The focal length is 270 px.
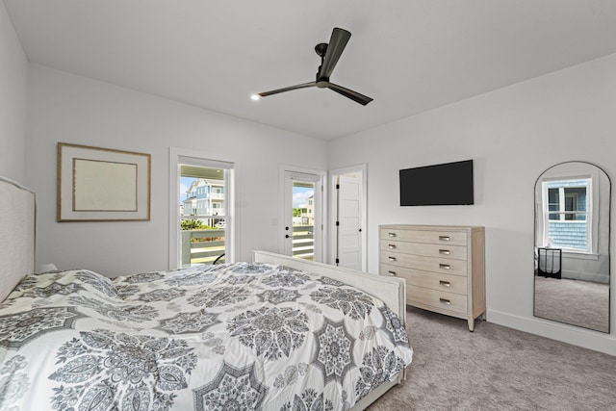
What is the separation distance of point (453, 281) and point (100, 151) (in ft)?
13.0

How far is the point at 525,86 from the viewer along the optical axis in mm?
2861

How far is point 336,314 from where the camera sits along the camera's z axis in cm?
154

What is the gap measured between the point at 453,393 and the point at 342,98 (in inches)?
118

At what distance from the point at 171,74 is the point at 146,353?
2597 mm

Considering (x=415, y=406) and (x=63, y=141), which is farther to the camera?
(x=63, y=141)

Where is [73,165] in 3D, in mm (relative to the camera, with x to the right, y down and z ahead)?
(-2306, -398, 2668)

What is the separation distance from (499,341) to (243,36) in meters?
3.55

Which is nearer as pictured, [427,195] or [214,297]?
[214,297]

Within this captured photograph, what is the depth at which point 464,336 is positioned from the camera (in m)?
2.71

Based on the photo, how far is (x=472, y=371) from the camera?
6.89 ft

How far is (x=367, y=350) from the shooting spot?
1567mm

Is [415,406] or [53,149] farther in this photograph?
[53,149]

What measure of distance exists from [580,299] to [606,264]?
399 millimetres

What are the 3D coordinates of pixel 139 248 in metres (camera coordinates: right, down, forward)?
(-1.88, 0.48, 3.02)

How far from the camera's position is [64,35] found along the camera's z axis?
2113mm

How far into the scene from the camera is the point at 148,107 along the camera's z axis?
3121 millimetres

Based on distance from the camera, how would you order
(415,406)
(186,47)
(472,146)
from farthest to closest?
(472,146), (186,47), (415,406)

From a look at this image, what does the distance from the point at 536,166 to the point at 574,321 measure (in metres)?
1.53

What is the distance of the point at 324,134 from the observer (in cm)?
469

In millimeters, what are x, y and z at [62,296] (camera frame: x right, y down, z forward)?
(-1204, 448, 1328)

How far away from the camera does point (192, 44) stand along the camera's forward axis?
2229 millimetres

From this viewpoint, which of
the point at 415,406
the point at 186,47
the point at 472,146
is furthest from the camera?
the point at 472,146
